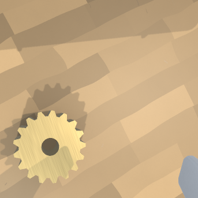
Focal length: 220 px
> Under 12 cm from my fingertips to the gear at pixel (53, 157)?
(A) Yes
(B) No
(A) Yes
